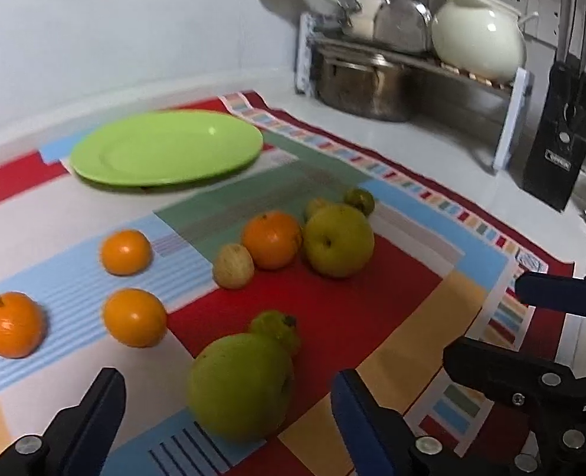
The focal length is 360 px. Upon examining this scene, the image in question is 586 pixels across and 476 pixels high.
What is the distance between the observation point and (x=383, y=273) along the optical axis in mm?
266

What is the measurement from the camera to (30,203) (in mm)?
296

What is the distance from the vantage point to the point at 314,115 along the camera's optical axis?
57.6cm

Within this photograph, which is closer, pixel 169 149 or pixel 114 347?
pixel 114 347

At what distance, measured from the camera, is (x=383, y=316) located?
0.23m

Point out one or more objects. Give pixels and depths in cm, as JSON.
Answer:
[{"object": "green apple", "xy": [241, 387], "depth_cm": 13.1}, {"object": "patterned cloth", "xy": [398, 328], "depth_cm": 22.4}]

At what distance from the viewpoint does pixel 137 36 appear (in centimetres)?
42.1

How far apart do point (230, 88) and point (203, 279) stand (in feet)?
1.43

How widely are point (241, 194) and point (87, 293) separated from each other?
169mm

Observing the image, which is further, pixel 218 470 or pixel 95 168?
pixel 95 168

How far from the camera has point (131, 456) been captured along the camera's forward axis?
0.439 ft

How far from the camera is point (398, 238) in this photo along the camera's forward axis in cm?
30.9

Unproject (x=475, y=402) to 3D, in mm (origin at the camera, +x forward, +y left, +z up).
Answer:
(181, -114, -92)

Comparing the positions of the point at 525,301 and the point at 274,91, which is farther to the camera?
the point at 274,91

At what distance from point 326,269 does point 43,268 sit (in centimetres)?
20.8

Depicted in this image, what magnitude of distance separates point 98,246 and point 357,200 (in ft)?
0.72

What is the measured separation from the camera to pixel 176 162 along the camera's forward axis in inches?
14.74

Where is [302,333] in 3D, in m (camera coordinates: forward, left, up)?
(0.212, -0.006, -0.057)
